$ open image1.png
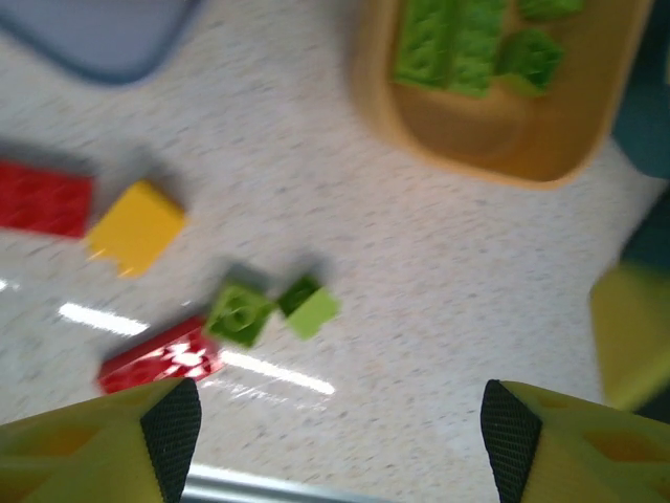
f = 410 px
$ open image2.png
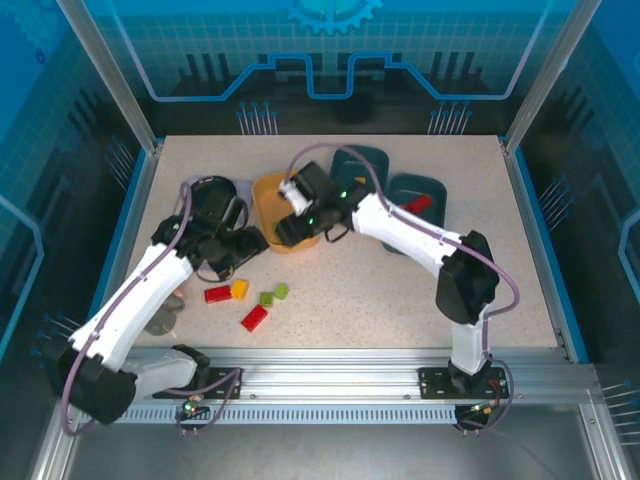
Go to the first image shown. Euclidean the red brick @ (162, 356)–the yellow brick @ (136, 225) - 3.1in
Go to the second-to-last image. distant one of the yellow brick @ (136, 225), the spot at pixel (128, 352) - the spot at pixel (128, 352)
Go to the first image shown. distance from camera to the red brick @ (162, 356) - 9.1in
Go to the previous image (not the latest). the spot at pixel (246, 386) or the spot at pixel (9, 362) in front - the spot at pixel (9, 362)
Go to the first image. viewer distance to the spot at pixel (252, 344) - 9.6in
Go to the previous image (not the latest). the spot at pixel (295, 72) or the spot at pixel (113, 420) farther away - the spot at pixel (295, 72)
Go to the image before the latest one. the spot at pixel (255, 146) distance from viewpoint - 9.5in
